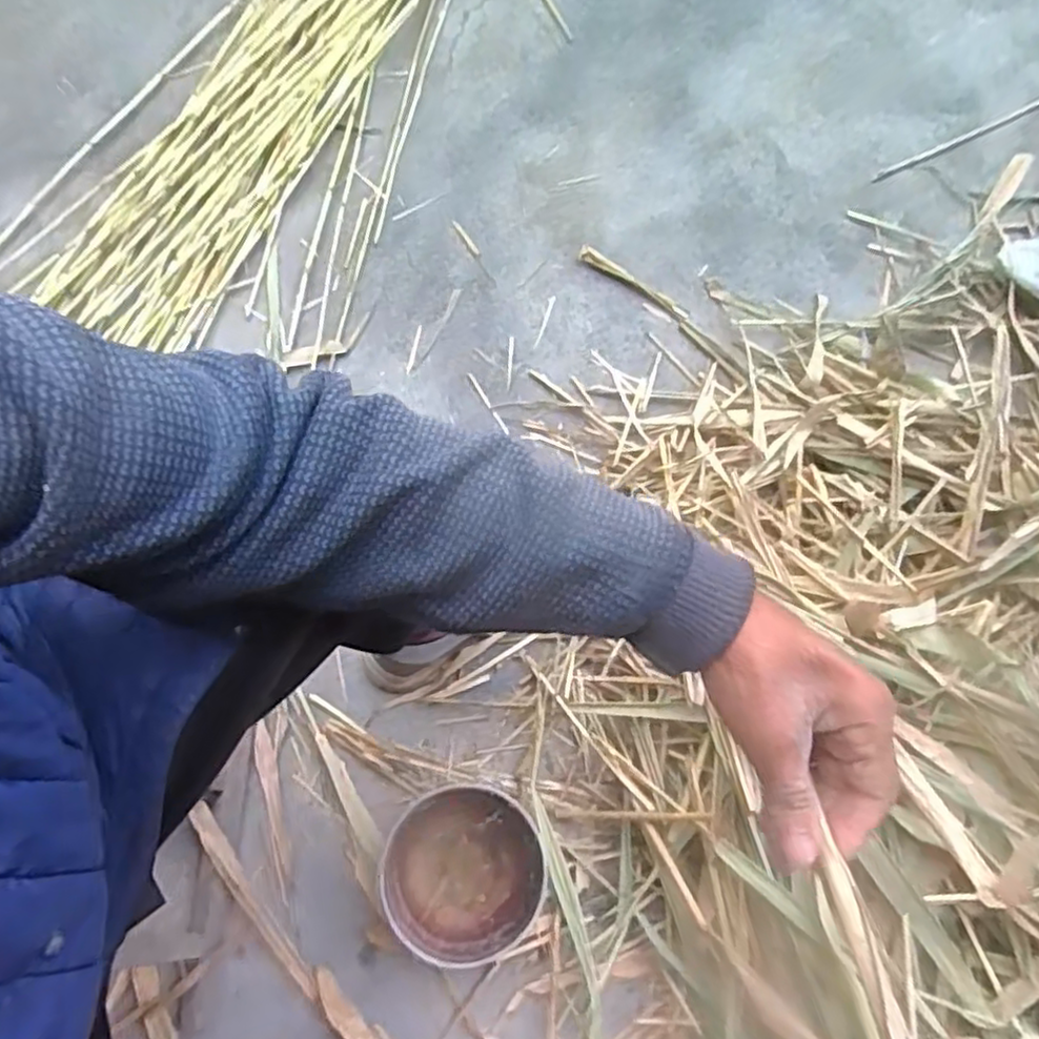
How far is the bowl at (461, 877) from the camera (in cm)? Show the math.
Endpoints: (461, 784), (461, 969)
True size ≈ 19.0 cm
Size in the image = 969 - 784 = 185 px
Focal length ≈ 730 px
Distance from the camera = focal length · true size / size in the image = 730 · 19.0 / 185 = 75.0 cm
